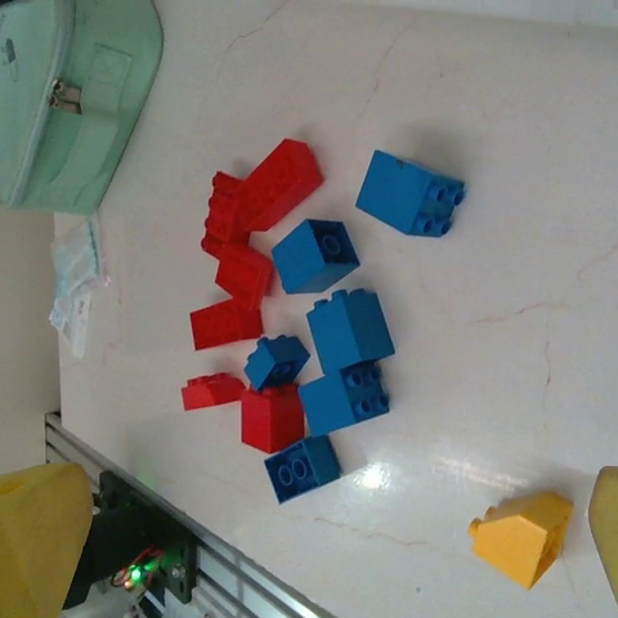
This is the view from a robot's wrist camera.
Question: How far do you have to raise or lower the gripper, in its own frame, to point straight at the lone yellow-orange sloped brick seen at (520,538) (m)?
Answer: Down: 0.11 m

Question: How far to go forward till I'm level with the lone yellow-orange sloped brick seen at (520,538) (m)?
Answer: 0.08 m

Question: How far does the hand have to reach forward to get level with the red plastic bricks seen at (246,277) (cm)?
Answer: 26 cm

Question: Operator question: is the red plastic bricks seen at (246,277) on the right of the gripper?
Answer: No

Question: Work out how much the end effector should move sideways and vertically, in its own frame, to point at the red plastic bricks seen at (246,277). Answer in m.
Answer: Left: 0.07 m, then down: 0.07 m

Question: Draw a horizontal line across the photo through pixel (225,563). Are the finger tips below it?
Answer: No

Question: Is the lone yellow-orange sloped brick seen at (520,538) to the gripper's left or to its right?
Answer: Right

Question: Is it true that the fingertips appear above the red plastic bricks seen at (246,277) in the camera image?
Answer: No

